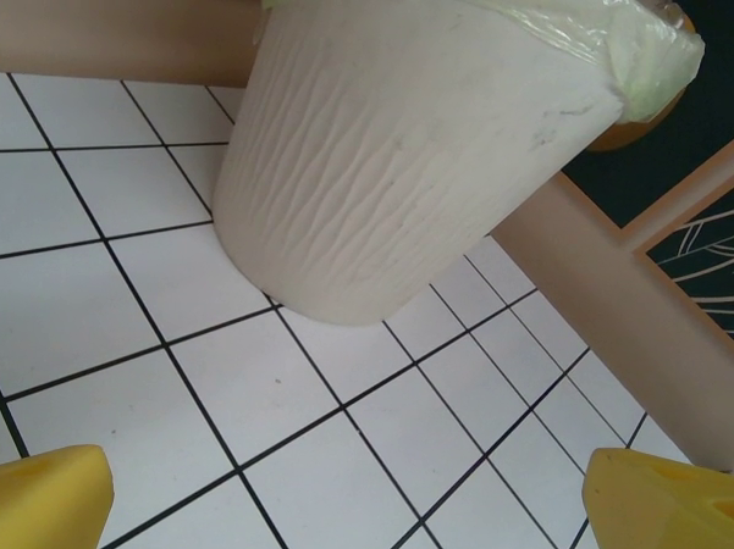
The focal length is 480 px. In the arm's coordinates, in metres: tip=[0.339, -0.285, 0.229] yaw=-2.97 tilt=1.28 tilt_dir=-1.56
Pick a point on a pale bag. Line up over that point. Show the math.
Pale bag: at (636, 55)
Spot straight below the gripper: below the image
Error right in the image ≈ 0.131 m
Error up in the image ≈ 0.221 m
Image right, in the arm's axes = (cos(yaw), sin(yaw)) = (cos(-2.97), sin(-2.97)) = (-0.985, -0.171)
Image up, in the arm's axes = (-sin(yaw), cos(yaw)) = (0.171, -0.985)
Move = error right · image right + error up · image up = 0.131 · (-0.985, -0.171) + 0.221 · (0.171, -0.985) = (-0.091, -0.240) m
New position = tip + move = (0.339, -0.285) + (-0.091, -0.240) = (0.248, -0.525) m
Length of the move = √((-0.091)² + (-0.240)²) = 0.257 m
Lined up before moving (within 0.02 m)? 0.257 ≥ 0.02, so no
